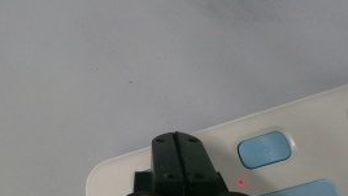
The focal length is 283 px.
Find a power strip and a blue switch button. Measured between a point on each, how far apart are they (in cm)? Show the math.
Power strip: at (324, 129), depth: about 10.2 cm
Blue switch button: at (264, 149), depth: about 10.6 cm
Gap in the image plane: about 2.2 cm
Depth gap = 10.6 - 10.2 = 0.4 cm
Total distance = sqrt(gap in the image plane^2 + depth gap^2) = sqrt(2.2^2 + 0.4^2) = 2.2 cm
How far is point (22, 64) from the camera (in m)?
0.198
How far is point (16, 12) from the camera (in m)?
0.219
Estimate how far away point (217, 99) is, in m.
0.147
